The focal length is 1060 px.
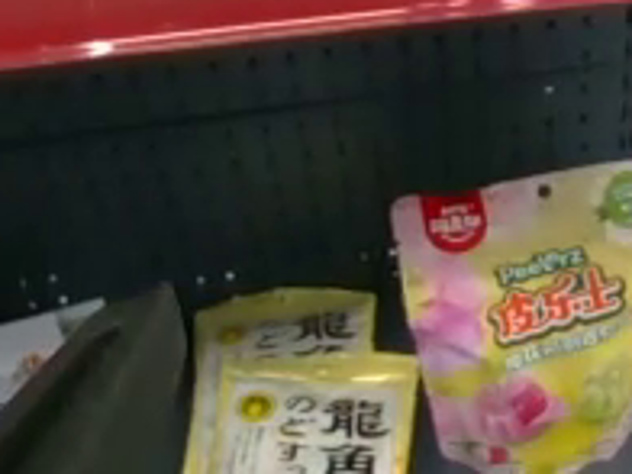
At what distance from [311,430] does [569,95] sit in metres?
0.297

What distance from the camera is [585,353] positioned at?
24.55 inches

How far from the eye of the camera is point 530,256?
59.0 cm

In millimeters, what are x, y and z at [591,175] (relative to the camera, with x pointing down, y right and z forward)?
(-34, 155, 587)

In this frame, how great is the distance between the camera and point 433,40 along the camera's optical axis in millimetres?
734

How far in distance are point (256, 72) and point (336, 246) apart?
14.7cm

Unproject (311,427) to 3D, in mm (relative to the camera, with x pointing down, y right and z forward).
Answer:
(126, -1, 707)

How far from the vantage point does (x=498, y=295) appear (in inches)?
23.57

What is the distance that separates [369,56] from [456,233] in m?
0.201

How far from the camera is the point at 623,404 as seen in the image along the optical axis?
0.662 m

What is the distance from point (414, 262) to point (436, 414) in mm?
127

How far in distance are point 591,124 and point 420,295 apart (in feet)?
0.819

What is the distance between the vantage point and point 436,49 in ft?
2.424

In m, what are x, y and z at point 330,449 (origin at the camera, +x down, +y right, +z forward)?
(0.138, 0.012, 0.691)

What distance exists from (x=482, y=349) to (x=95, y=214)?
0.316 m

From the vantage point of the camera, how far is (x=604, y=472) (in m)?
0.677

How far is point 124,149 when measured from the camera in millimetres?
768

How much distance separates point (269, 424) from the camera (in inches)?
28.03
